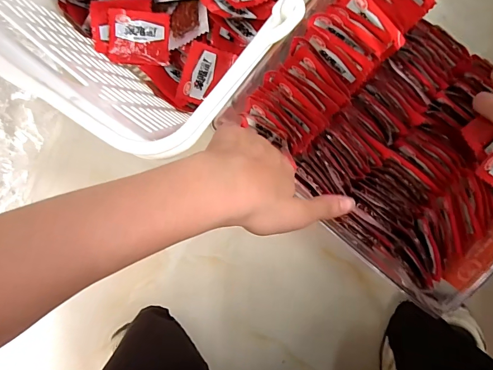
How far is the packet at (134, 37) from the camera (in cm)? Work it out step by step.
Edge pixels: (109, 37), (169, 37)
Physical span ≈ 7.2 cm
Span in the image = 169 - 109 = 60 px
Focal length ≈ 360 px
Depth = focal length × physical span / span in the image = 360 × 7.2 / 60 = 43.2 cm
